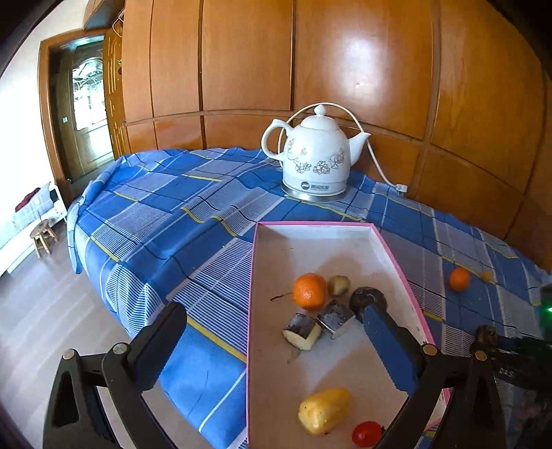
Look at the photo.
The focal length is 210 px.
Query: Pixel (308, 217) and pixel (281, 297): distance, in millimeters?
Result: 185mm.
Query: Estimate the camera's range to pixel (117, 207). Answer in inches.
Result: 16.8in.
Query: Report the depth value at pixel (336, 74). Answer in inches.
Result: 16.3in.
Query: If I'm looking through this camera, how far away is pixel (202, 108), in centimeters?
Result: 66.9cm.
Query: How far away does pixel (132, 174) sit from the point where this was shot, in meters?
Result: 0.593m.
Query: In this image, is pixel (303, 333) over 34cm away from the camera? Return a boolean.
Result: False
